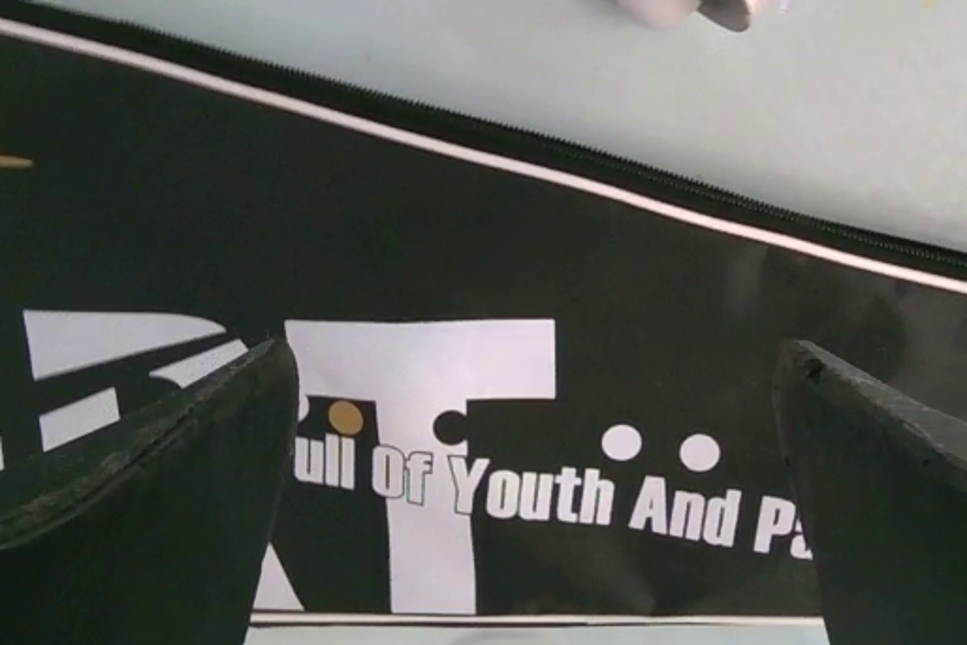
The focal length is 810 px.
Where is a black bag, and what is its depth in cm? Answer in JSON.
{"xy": [61, 196], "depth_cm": 24.6}
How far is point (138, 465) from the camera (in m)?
0.091
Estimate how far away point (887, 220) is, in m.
0.261
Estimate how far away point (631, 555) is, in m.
0.257
